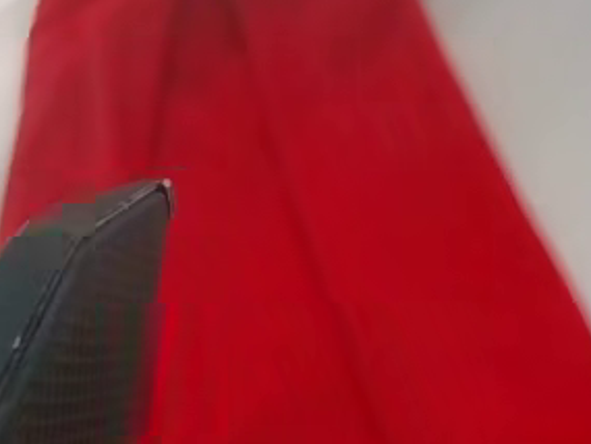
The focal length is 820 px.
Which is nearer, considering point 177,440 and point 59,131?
point 177,440

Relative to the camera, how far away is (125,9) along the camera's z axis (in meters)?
0.372

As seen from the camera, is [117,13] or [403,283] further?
[117,13]

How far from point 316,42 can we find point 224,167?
0.238 feet

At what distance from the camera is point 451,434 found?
22.8 centimetres

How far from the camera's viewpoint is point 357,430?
23.4cm

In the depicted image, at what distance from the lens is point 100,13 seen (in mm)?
373

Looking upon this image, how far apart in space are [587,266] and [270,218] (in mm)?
105

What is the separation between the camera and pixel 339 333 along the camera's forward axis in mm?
252

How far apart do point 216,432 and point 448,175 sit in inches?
4.47

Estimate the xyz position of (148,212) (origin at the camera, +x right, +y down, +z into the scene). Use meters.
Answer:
(-0.016, -0.001, 0.094)

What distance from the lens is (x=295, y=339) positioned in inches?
9.96

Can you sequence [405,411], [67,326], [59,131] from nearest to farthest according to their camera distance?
1. [67,326]
2. [405,411]
3. [59,131]

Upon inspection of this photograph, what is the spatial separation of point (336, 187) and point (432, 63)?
7.1 cm

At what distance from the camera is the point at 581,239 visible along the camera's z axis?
252mm

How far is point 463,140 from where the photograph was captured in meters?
0.288

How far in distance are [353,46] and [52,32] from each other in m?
0.140

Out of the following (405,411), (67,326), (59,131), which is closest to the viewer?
(67,326)

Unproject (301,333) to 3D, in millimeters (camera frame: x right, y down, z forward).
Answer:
(2, 33, 254)

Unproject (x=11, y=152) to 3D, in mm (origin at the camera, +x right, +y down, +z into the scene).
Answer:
(-112, -28, 329)

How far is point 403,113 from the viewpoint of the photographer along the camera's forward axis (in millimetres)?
301

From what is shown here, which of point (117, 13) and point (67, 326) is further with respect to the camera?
point (117, 13)
